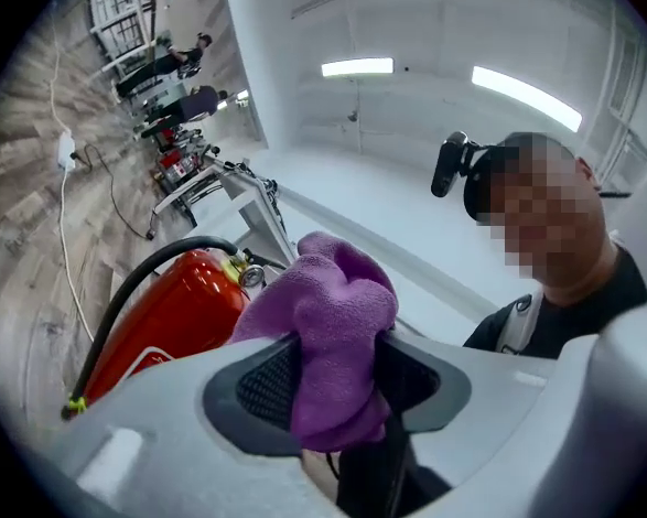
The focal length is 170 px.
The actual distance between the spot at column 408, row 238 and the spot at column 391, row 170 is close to 1.4 meters.
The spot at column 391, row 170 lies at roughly 2.2 meters from the camera.
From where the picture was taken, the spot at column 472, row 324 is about 1.0 meters away.
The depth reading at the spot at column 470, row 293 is 1.1 meters.
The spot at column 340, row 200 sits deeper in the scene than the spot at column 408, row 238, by 0.5 meters.
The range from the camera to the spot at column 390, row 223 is 1.6 meters.
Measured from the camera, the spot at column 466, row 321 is 1.1 meters away.
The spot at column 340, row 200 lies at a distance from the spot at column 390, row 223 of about 0.7 meters.
